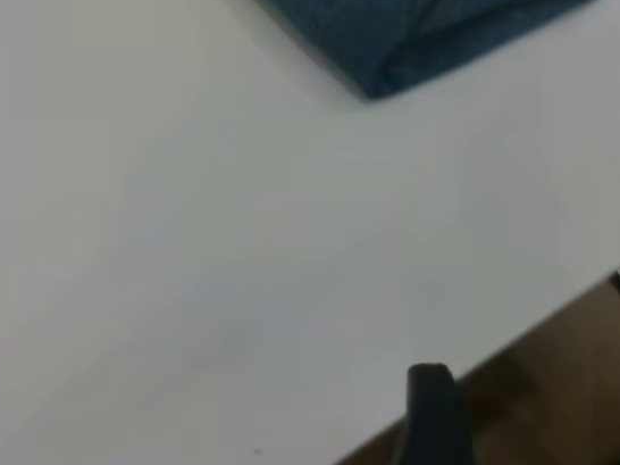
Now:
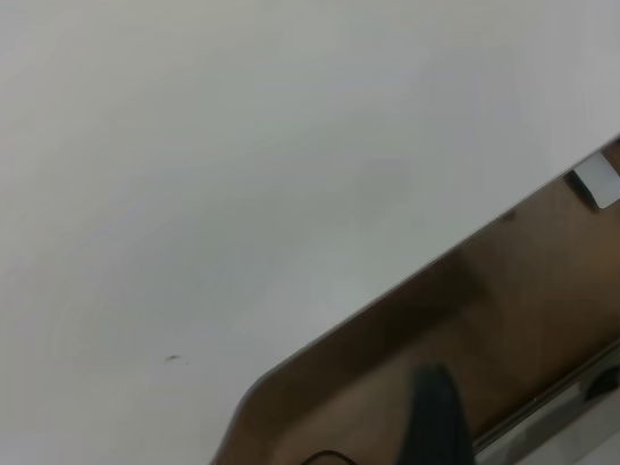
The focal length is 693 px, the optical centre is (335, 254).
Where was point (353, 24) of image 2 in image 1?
[405, 172]
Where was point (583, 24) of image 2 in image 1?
[602, 168]
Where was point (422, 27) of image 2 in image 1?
[464, 174]
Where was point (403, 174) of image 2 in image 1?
[451, 298]
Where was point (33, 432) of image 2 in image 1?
out of view
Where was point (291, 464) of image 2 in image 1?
out of view
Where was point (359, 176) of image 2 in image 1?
[413, 301]
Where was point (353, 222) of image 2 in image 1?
[409, 340]
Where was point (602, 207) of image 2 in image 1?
out of view
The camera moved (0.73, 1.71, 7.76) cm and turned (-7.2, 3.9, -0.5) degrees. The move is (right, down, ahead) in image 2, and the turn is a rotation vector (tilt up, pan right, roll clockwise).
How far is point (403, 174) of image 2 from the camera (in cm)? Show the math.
In image 1: (451, 298)
Lens distortion: small
Without the rotation = (451, 298) rotated by (7.2, -3.9, 0.5) degrees = (403, 212)
Parallax in y = 212 - 174 = 38 px
Pixels from centre = 212 - 254 = -42 px
Depth = (focal length * move down - pixels from centre * move ahead) / parallax = (693 * 1.71 - (-42) * 7.76) / 38 = (1185.03 - (-325.92)) / 38 = 1510.95 / 38 = 39.8 cm
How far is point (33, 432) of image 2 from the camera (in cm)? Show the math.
In image 1: out of view, so can't triangulate
Depth by eye: about 34.3 cm
